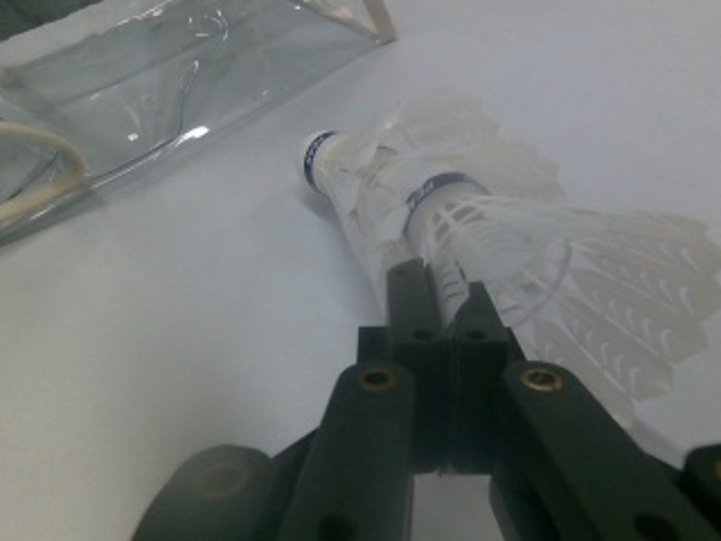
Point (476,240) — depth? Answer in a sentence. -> Relative to the camera, point (476,240) sits at a depth of 0.112 meters.
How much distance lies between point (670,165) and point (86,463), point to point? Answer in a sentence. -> Between point (670,165) and point (86,463), the distance is 0.225 meters.
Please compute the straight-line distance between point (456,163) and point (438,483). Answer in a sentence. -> A string stretched from point (456,163) to point (438,483) would measure 0.087 meters.
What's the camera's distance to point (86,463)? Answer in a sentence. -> The estimated depth of point (86,463) from the camera is 0.152 meters.
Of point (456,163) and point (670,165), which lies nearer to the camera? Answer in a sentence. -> Comparing point (456,163) and point (670,165), the smaller distance from the camera belongs to point (456,163).
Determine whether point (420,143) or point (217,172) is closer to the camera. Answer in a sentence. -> Looking at point (420,143) and point (217,172), the camera sits closer to point (420,143).
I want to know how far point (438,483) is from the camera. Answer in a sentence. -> Relative to the camera, point (438,483) sits at a depth of 0.120 meters.
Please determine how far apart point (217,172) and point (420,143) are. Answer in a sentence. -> The distance from point (217,172) to point (420,143) is 0.116 meters.
